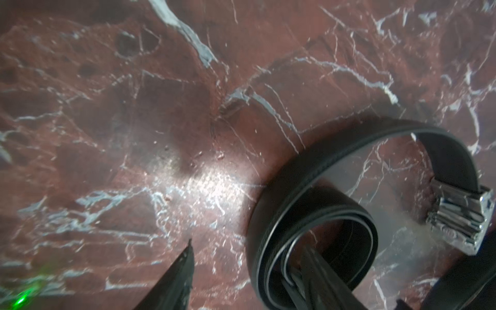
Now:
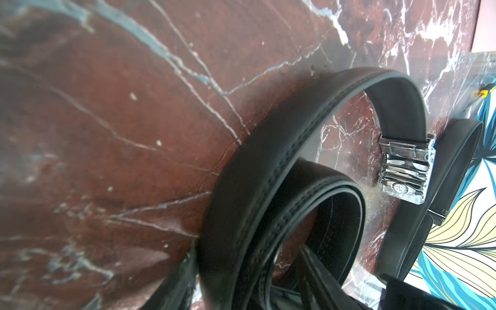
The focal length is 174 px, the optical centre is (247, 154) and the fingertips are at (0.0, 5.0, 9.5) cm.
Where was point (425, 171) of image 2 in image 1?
[479, 222]
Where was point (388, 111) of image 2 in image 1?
[438, 157]
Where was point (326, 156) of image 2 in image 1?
[367, 183]
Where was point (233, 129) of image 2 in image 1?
[298, 152]
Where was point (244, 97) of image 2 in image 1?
[309, 134]
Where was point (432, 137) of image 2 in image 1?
[487, 190]
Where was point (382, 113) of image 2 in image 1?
[434, 157]
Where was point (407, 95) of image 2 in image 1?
[453, 146]
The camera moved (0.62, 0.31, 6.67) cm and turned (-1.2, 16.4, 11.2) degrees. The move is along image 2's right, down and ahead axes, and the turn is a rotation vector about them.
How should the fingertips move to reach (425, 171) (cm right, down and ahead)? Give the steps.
In image 1: (479, 222)
Lens distortion: small
With the camera's turn undone = (479, 222) rotated by (1.2, -16.4, -11.2) degrees = (382, 171)
Parallax in x = 382 - 425 = -43 px
Pixels from centre = 382 - 247 = 135 px
Depth = (focal length * move right - pixels from centre * move ahead) / parallax = (174 * 0.62 - 135 * 6.67) / (-43) = (107.88 - 900.45) / (-43) = -792.57 / (-43) = 18.4 cm
Right of the camera ~ 18.9 cm
Down from the camera ~ 1.6 cm
From the fingertips = (right, down, depth) - fingertips = (18.9, 1.6, 18.4) - (0.0, 5.0, 9.5) = (18.9, -3.4, 8.9) cm
Between the fingers? no
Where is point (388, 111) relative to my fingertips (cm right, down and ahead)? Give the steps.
In image 1: (438, 157)
Lens distortion: small
With the camera's turn undone = (438, 157) rotated by (1.2, -16.4, -11.2) degrees = (351, 128)
Parallax in x = 351 - 388 = -37 px
Pixels from centre = 351 - 247 = 104 px
Depth = (focal length * move right - pixels from centre * move ahead) / parallax = (174 * 0.62 - 104 * 6.67) / (-37) = (107.88 - 693.68) / (-37) = -585.8 / (-37) = 15.8 cm
Right of the camera ~ 12.8 cm
Down from the camera ~ -3.7 cm
From the fingertips = (right, down, depth) - fingertips = (12.8, -3.7, 15.8) - (0.0, 5.0, 9.5) = (12.8, -8.7, 6.3) cm
Between the fingers? no
